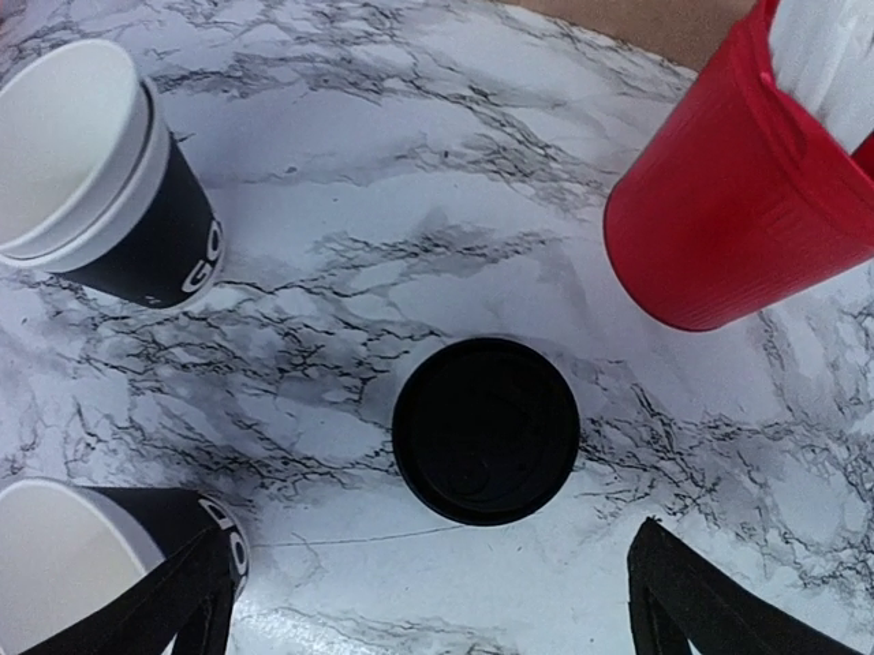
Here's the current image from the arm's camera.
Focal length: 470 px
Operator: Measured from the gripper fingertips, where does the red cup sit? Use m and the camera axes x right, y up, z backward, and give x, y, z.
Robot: (0.110, 0.092, -0.043)
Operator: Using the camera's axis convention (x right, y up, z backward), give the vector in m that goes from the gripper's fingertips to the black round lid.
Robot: (0.026, 0.010, -0.110)
